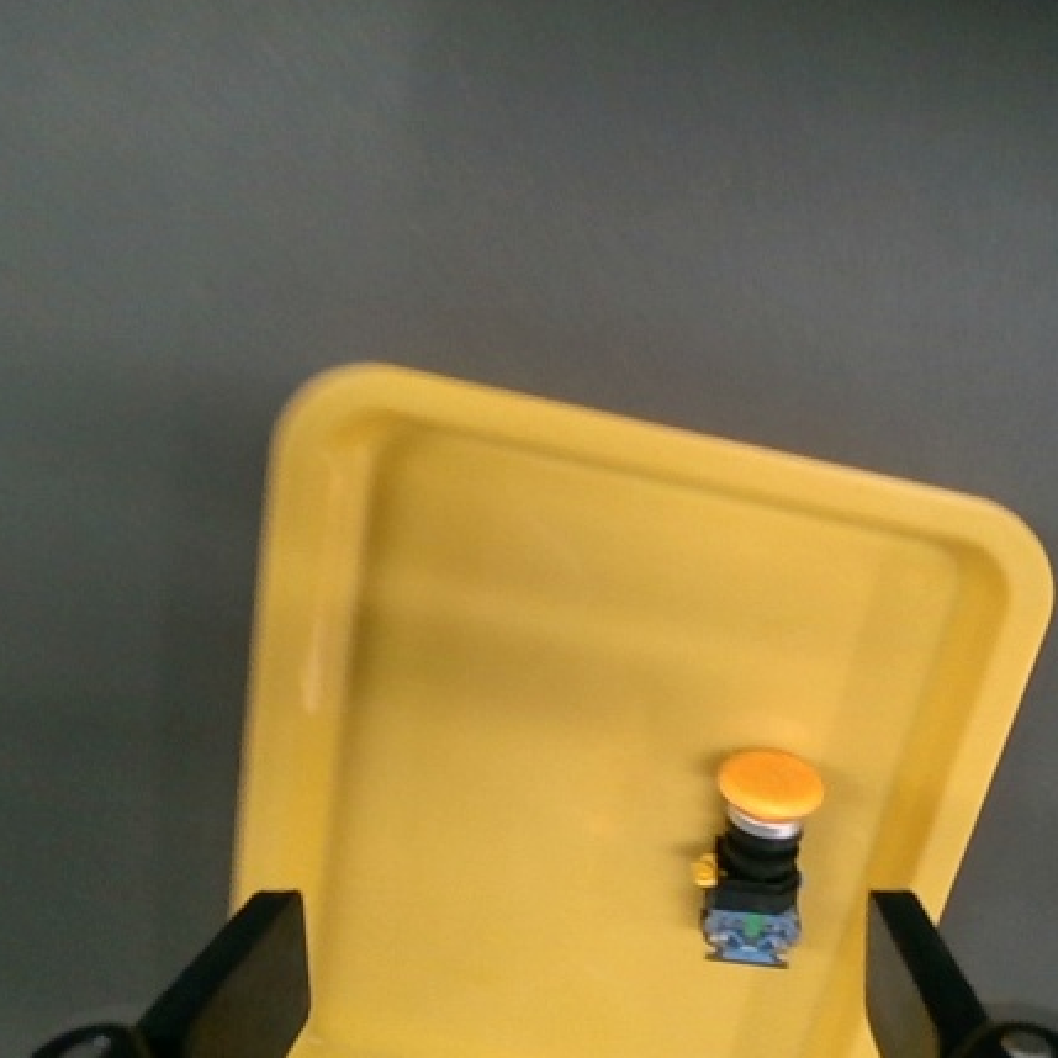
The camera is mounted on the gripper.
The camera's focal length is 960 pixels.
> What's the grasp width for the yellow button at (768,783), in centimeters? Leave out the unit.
3.7
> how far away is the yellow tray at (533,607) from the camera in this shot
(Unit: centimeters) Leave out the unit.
35.5
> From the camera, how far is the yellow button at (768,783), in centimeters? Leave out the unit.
34.6
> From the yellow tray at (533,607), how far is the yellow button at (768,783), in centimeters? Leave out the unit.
10.7
